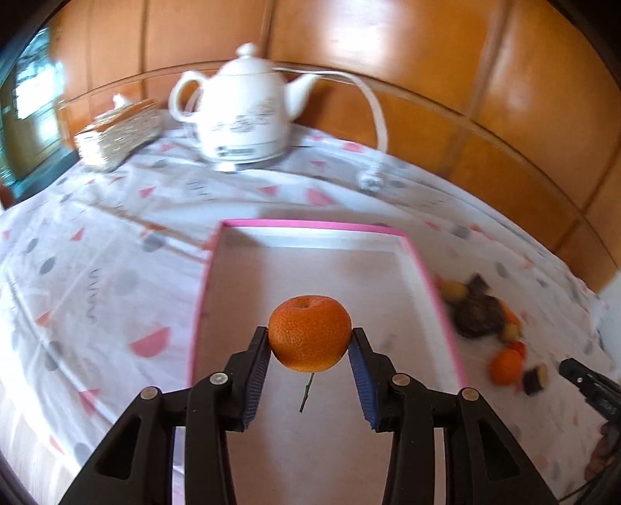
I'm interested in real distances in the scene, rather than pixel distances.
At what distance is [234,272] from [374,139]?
0.353 m

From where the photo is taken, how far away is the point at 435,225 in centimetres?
29.1

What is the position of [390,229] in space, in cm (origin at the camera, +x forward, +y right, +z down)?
(23.4, 8.5, -4.3)

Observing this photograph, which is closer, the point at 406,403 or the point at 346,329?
the point at 406,403

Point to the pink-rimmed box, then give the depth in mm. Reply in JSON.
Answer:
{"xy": [311, 224], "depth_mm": 223}

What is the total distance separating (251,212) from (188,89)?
0.436 meters

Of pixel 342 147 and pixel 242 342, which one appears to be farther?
pixel 342 147

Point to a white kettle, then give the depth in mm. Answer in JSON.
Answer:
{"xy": [241, 117], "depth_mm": 261}

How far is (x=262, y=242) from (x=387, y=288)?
12.7 cm

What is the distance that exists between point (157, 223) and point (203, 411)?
248 mm

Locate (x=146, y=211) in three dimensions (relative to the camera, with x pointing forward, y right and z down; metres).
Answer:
(0.246, -0.205, -0.076)

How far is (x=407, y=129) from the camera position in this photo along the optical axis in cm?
34.5

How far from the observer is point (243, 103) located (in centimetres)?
25.0

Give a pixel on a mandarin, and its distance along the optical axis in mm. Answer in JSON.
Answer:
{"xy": [309, 330], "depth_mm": 100}

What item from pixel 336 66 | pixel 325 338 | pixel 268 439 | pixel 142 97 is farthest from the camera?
pixel 142 97

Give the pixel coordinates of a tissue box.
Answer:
[116,136]

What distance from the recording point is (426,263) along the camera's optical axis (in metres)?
0.258

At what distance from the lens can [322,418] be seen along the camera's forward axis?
14.0 cm

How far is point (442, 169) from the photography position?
372 mm

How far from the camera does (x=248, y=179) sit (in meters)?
0.304

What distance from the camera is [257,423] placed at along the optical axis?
131 millimetres
